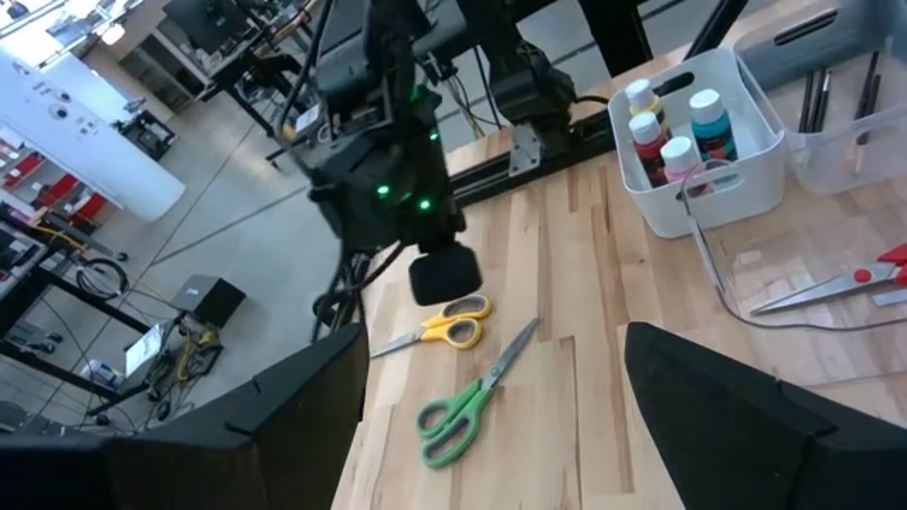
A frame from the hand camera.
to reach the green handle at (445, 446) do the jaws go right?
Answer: No.
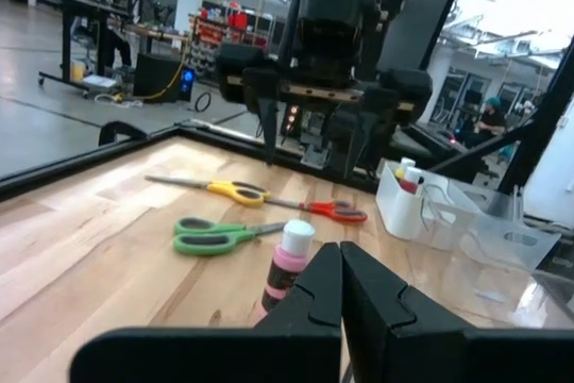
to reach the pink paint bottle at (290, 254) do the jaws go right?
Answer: No.
